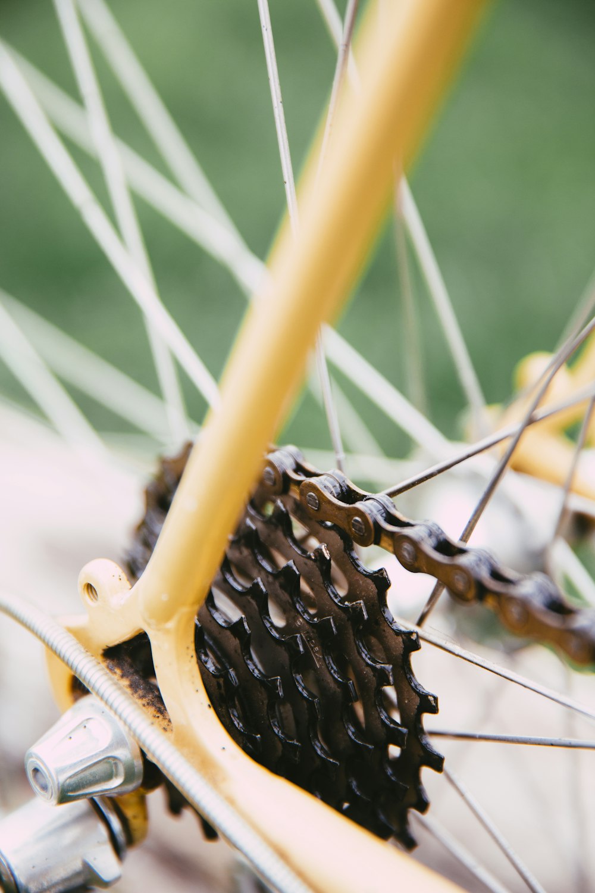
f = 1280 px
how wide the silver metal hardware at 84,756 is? 2.0cm
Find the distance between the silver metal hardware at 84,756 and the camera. 28.1cm
